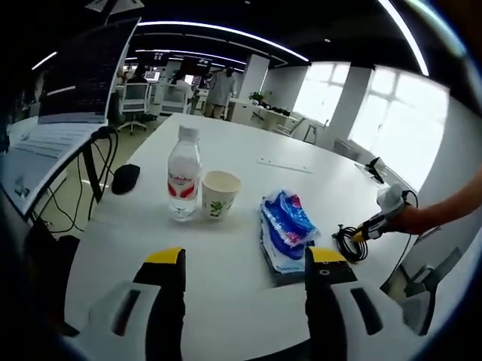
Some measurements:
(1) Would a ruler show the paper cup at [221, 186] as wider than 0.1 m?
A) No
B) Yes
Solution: A
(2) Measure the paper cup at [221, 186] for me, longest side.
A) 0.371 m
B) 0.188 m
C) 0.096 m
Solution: C
